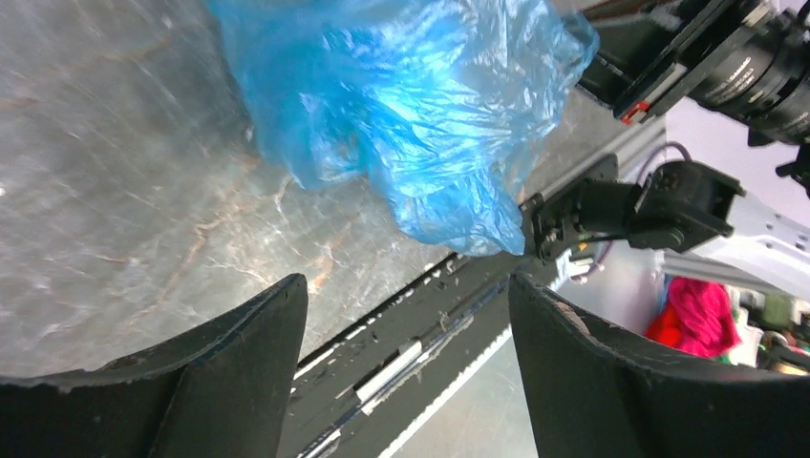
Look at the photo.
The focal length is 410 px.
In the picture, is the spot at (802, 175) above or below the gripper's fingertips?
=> above
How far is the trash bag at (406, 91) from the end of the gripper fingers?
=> 7.6 cm
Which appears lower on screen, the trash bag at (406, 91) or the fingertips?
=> the fingertips
